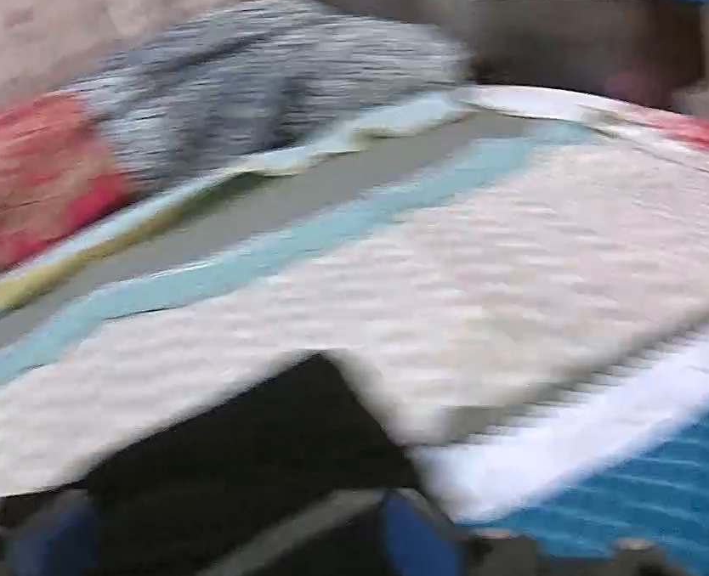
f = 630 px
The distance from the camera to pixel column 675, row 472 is 0.21 m.
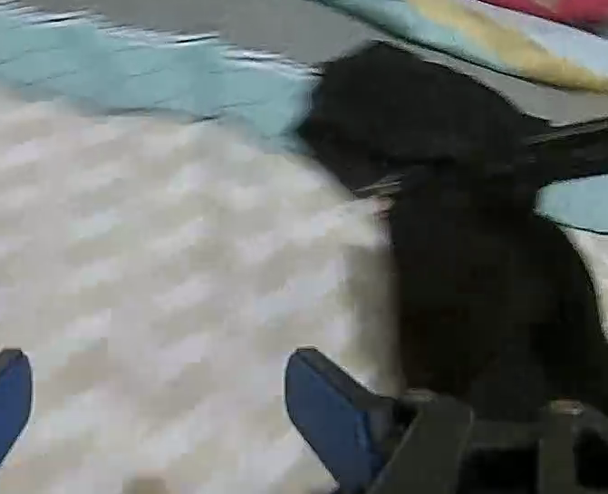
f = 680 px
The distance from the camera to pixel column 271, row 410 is 0.26 m.
